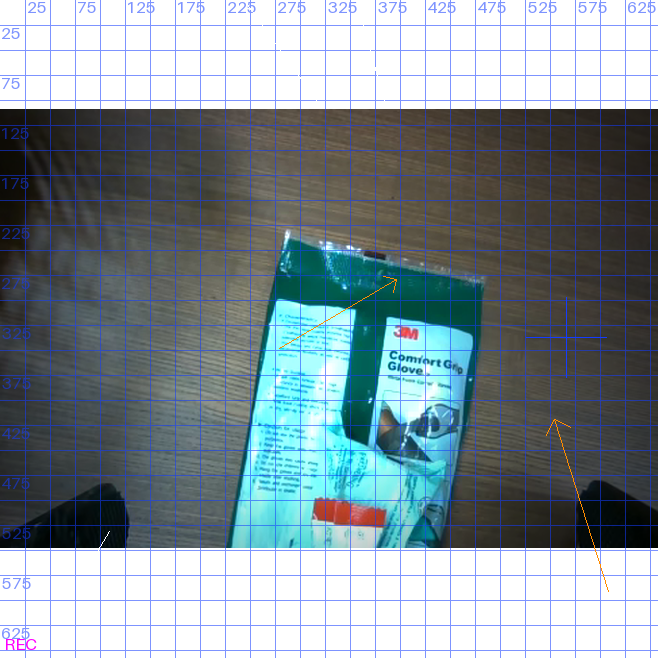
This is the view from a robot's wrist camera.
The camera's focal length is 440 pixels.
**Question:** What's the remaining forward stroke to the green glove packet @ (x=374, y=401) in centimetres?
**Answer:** Roughly 15.6 centimeters.

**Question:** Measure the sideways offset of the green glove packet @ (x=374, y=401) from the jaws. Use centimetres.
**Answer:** 1.1 centimeters to the right, approximately.

